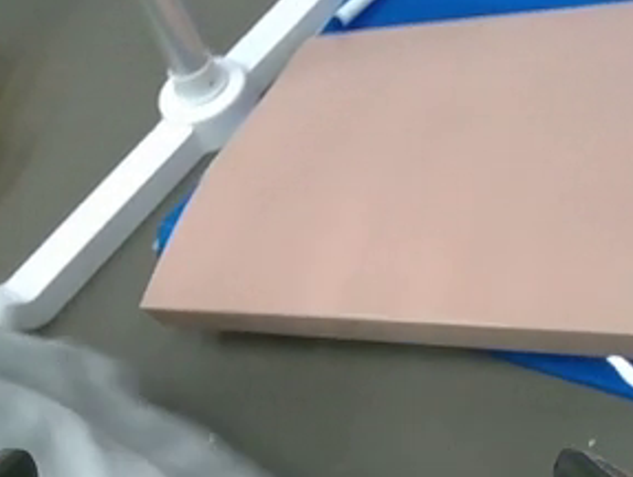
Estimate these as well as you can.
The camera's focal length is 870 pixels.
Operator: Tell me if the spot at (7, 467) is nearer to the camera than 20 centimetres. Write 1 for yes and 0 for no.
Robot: 1
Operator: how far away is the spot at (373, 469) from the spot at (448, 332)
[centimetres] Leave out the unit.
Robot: 6.6
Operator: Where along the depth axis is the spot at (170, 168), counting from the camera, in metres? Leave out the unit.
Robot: 0.521
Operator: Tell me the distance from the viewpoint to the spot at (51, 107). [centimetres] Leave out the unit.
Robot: 64.1
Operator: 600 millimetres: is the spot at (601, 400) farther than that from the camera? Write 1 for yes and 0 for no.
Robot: 0
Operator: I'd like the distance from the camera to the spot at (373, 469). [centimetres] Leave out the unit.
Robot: 35.4
